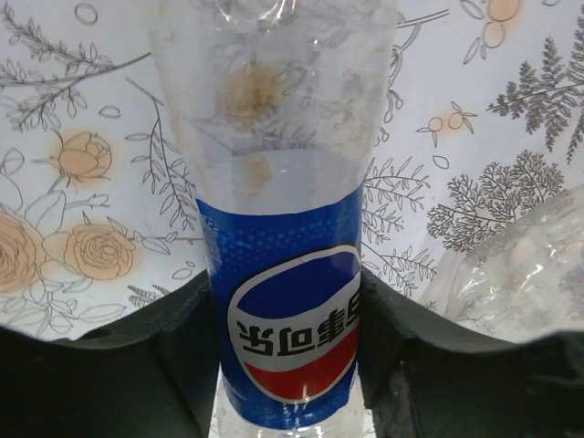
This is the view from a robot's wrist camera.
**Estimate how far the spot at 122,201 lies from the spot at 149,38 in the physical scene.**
6.0 cm

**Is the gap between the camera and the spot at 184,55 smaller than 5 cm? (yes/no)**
no

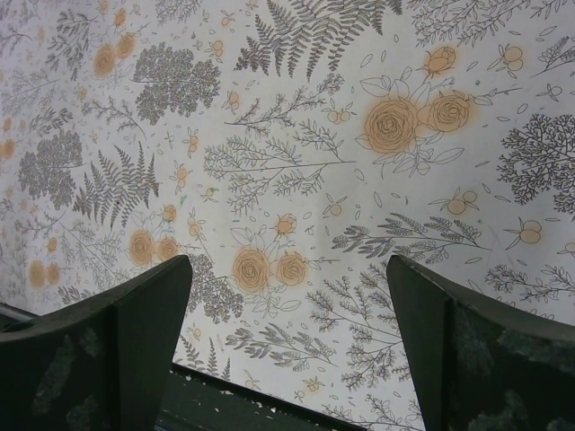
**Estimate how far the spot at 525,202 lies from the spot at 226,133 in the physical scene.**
25.2 cm

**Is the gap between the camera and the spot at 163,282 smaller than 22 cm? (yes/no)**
yes

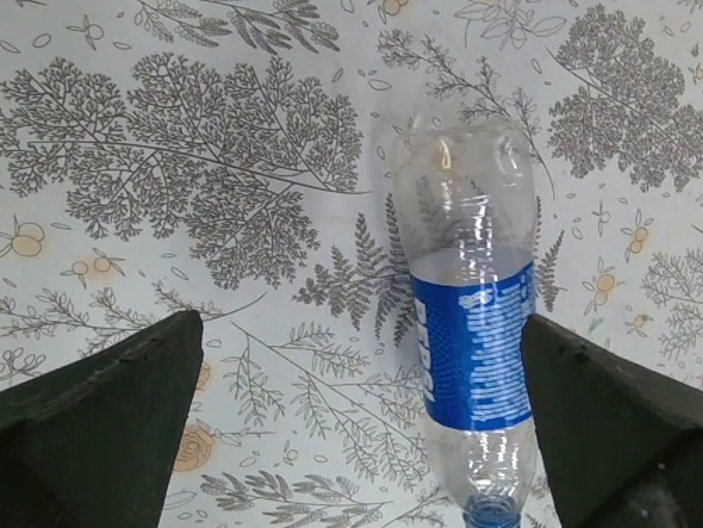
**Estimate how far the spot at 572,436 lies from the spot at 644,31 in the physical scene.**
27.1 cm

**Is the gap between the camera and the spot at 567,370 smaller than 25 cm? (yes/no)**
yes

